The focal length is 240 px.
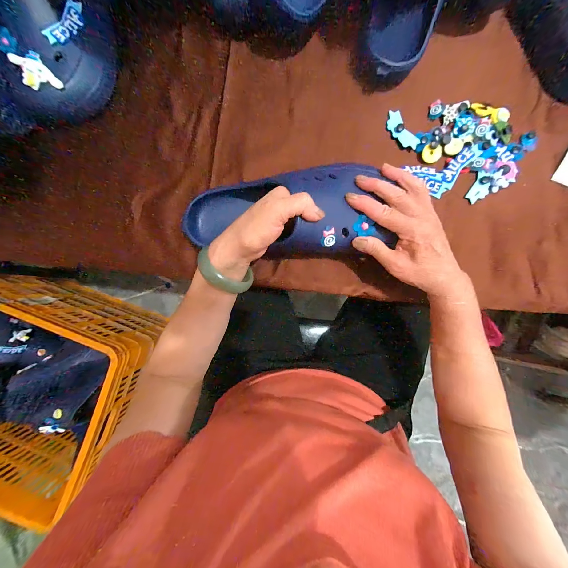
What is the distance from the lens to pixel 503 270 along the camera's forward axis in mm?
324

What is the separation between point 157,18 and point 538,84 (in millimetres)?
537

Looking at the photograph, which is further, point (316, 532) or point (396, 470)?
point (396, 470)

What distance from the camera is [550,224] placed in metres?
0.325

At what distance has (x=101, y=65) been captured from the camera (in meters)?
0.344

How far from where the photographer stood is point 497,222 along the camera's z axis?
327 mm

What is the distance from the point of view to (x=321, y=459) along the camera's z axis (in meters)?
0.231

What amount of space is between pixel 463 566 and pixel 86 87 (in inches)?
25.92

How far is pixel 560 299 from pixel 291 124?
436 millimetres

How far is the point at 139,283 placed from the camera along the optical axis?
1.092 m

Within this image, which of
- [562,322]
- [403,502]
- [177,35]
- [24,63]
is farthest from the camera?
[562,322]

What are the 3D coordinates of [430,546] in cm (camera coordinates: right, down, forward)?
(11.1, 19.8, 18.4)

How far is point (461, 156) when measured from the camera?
1.055 feet

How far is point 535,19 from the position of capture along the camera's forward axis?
0.318 meters

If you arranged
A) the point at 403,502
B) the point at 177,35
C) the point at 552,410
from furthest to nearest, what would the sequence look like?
the point at 552,410 > the point at 177,35 > the point at 403,502

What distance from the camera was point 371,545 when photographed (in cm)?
18.5

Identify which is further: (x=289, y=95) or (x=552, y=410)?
(x=552, y=410)

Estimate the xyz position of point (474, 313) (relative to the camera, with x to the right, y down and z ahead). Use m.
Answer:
(0.216, 0.033, 0.277)

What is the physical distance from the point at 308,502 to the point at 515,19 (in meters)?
0.628

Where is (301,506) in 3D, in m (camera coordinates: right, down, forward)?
(0.014, 0.180, 0.197)

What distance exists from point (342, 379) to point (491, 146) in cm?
39.3

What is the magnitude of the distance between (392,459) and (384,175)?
303 mm
